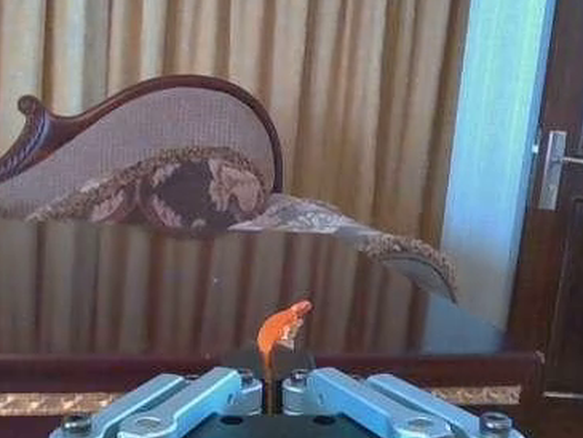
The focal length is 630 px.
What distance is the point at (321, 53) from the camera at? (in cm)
265.8 cm
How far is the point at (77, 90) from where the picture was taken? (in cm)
231.4 cm
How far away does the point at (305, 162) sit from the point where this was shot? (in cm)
272.5 cm
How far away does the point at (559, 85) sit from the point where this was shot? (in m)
1.936 m
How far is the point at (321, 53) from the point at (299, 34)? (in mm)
128 mm
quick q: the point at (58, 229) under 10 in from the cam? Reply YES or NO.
NO
